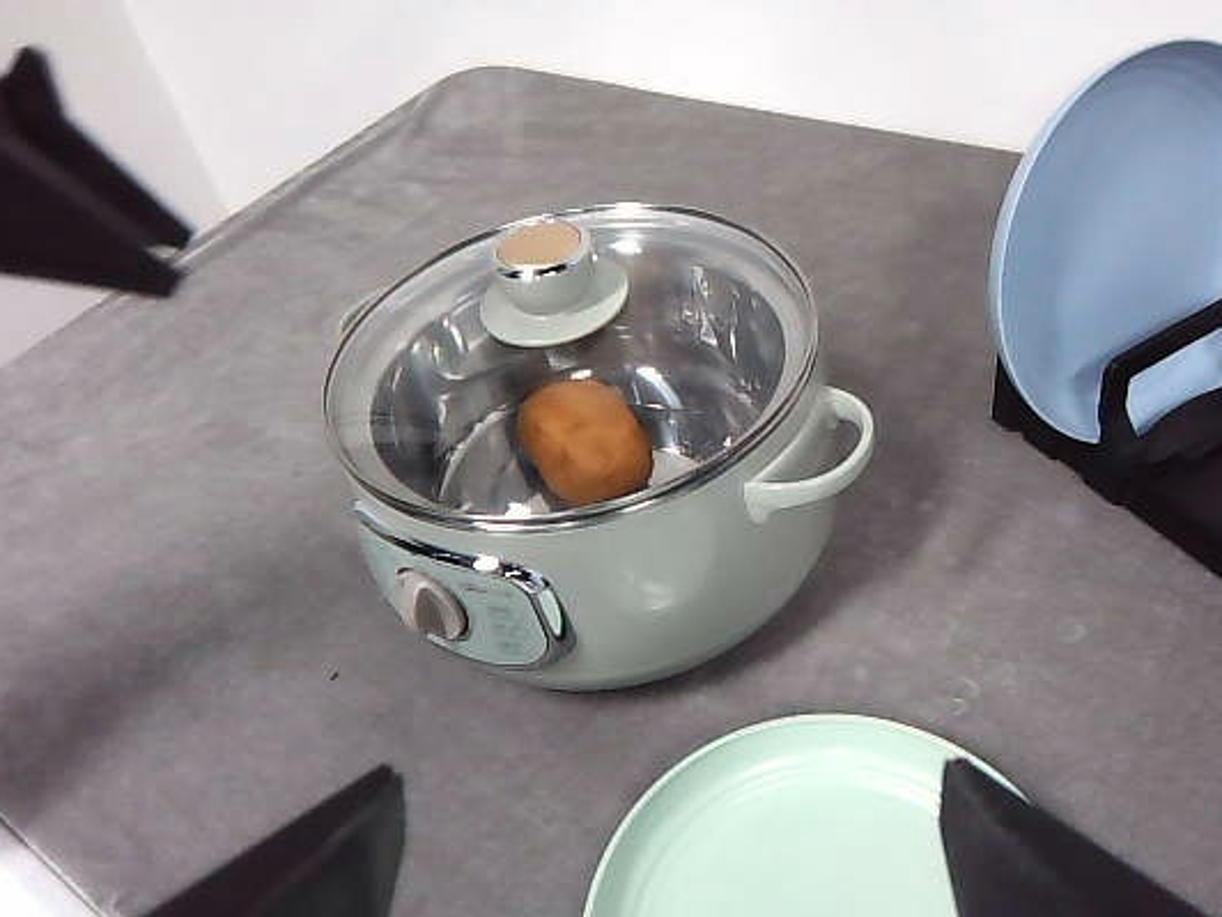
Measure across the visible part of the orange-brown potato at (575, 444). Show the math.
Real span ~ 5.6 cm
Endpoints: (536, 465), (633, 416)
Span in the image = sqrt((633 - 536)**2 + (465 - 416)**2) = 109 px
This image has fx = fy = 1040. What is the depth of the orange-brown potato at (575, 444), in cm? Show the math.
Distance from the camera = focal length * real span / span in the image = 1040 * 5.6 / 109 = 53.4 cm
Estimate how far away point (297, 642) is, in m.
0.586
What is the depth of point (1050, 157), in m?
0.498
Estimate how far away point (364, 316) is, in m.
0.546
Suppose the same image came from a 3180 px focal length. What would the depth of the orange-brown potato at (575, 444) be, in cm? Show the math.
Distance from the camera = focal length * real span / span in the image = 3180 * 5.6 / 109 = 163.4 cm
